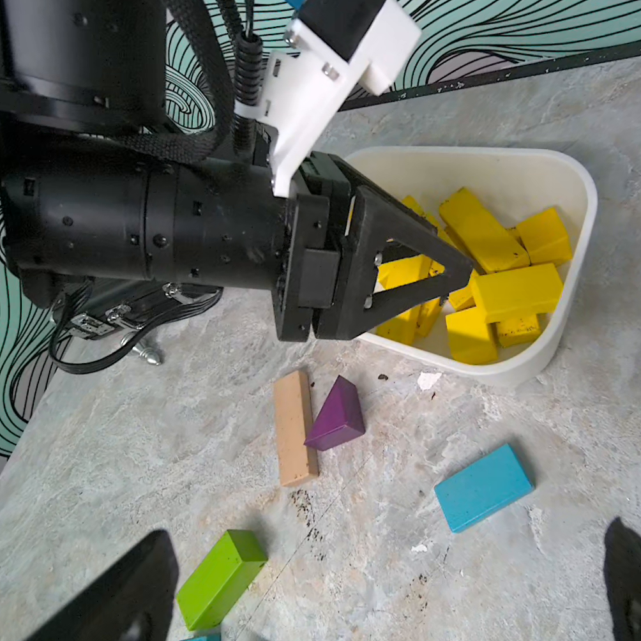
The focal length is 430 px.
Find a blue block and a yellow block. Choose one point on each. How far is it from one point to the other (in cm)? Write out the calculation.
Blue block: at (493, 481), depth ≈ 28.0 cm
Yellow block: at (518, 292), depth ≈ 30.9 cm
Offset across the image ≈ 11.8 cm
Depth offset = 30.9 - 28.0 = 2.9 cm
Total distance = sqrt(offset across the image^2 + depth offset^2) = sqrt(11.8^2 + 2.9^2) = 12.2 cm
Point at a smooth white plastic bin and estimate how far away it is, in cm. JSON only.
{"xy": [523, 180], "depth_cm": 33.6}
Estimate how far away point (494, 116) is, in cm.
43.6
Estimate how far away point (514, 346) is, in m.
0.320
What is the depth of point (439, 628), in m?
0.272
